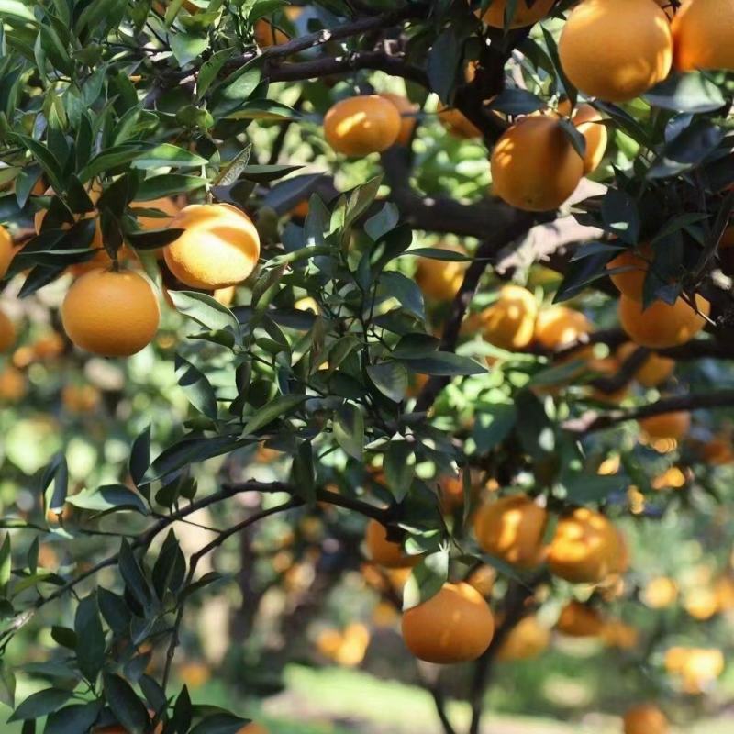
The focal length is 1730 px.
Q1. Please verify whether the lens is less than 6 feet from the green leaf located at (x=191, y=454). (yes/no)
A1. Yes.

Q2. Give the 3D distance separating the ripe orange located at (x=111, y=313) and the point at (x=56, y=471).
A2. Approx. 1.2 feet.

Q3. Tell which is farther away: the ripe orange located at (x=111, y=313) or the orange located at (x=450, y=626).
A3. The orange.

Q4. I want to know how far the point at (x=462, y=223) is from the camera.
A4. Approx. 5.5 feet.

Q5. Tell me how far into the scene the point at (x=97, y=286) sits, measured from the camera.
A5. Approx. 3.8 feet.

